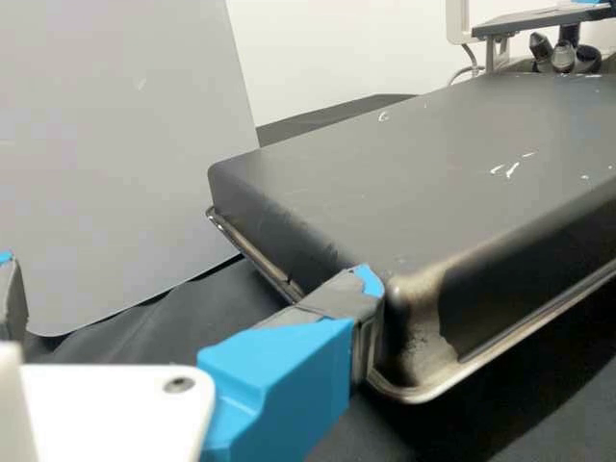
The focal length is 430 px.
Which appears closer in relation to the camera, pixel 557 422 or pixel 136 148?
pixel 557 422

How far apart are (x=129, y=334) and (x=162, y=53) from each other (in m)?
0.230

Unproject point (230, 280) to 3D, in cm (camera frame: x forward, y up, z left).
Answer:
(39.0, -4.6, 6.9)

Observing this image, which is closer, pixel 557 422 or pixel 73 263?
pixel 557 422

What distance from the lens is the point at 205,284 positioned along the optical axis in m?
0.394

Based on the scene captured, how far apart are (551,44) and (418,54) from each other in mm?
731

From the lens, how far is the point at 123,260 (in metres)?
0.377

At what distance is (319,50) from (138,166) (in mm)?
1118

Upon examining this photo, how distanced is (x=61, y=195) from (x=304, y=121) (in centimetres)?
101.3

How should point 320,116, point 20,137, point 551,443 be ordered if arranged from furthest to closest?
1. point 320,116
2. point 20,137
3. point 551,443

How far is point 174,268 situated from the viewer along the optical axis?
1.325 feet

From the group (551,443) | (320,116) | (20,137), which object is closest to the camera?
(551,443)

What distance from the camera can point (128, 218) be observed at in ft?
1.219

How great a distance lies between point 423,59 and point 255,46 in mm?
490

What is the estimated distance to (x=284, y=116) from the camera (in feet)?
4.472

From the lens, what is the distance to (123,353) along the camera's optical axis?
1.056ft

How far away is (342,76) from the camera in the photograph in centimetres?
141.5

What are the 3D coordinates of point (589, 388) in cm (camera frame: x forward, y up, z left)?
(21.8, -7.9, -14.1)

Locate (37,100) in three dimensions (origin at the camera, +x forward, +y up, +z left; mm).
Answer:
(317, 94, 195)

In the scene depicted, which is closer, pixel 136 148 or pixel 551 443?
pixel 551 443

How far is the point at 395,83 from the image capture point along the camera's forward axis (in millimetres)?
1378

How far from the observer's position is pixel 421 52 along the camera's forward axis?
1.263 m
